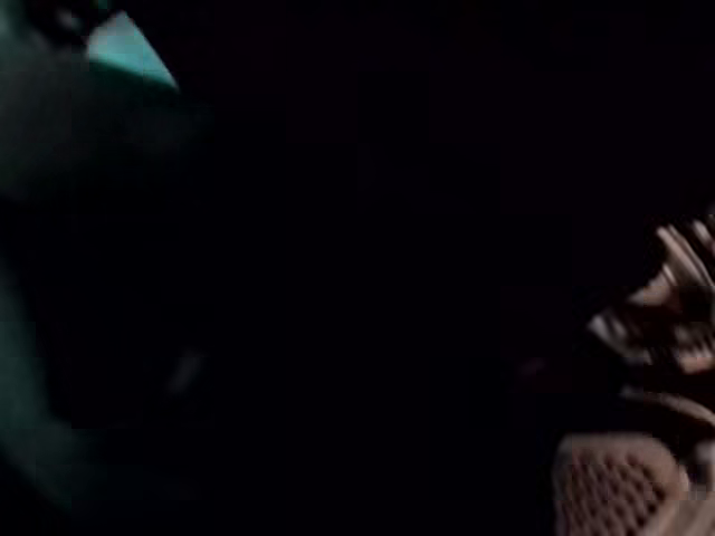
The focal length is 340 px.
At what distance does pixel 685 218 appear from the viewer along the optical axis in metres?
0.11

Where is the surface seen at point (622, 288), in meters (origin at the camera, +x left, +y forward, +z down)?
(-0.076, 0.100, 0.003)

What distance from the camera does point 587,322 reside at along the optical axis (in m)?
0.10

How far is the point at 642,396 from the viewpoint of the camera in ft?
0.30

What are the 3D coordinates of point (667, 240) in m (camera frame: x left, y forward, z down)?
(-0.085, 0.095, -0.011)

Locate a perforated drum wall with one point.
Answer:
(615, 485)

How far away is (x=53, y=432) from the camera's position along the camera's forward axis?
0.12 metres

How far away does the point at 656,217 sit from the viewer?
0.306 feet

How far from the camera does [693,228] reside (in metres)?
0.11

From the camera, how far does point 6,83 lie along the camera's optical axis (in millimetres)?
139

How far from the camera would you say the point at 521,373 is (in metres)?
0.10
